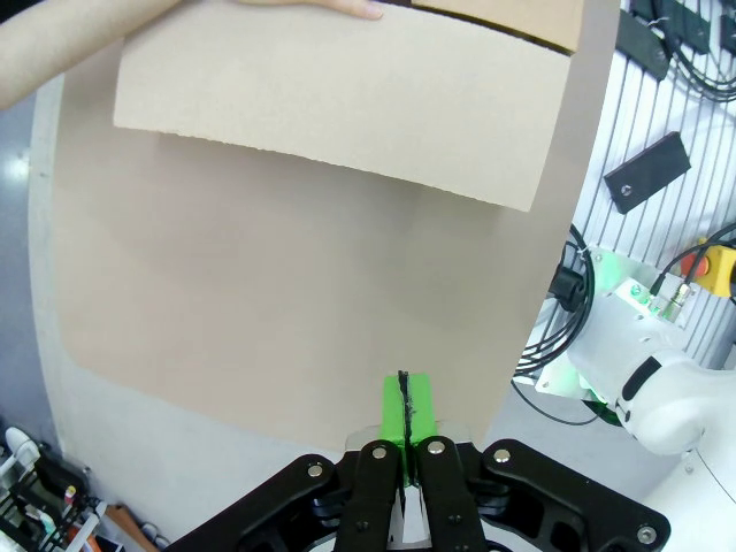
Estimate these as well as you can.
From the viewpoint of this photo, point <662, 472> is 114.7 centimeters away.
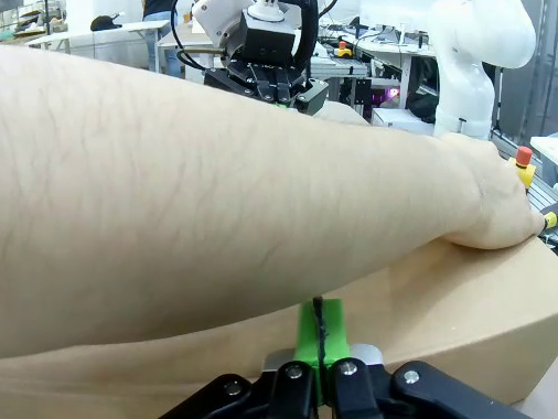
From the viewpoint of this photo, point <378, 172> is 13.8 centimeters away.
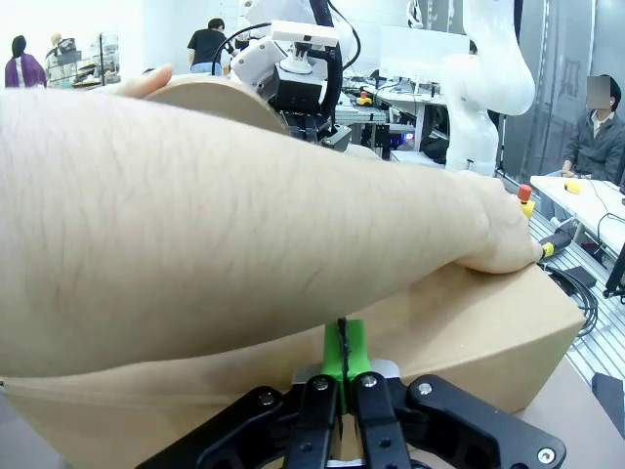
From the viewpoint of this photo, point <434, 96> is 214.1 centimeters away.
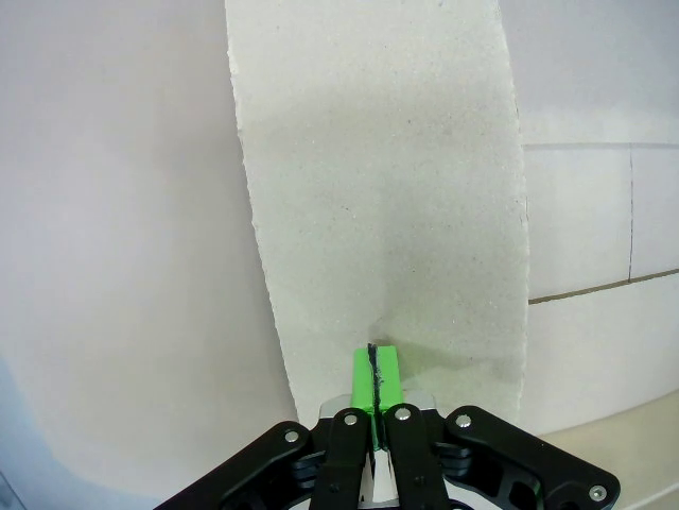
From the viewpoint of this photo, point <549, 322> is 23.0 centimeters away.
